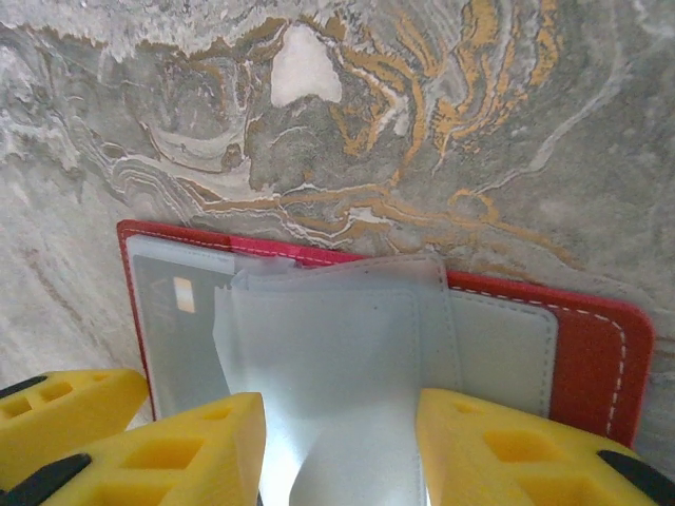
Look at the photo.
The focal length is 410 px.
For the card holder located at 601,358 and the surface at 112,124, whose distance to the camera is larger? The surface at 112,124 is further.
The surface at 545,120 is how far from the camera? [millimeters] I'd estimate 70 millimeters.
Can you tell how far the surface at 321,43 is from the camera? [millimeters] The camera is 91 millimeters from the surface at 321,43.
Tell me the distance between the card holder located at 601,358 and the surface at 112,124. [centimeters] Close to 16.4 centimeters.
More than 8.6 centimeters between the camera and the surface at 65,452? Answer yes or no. yes
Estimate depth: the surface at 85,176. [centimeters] Estimated at 17.0 centimeters.
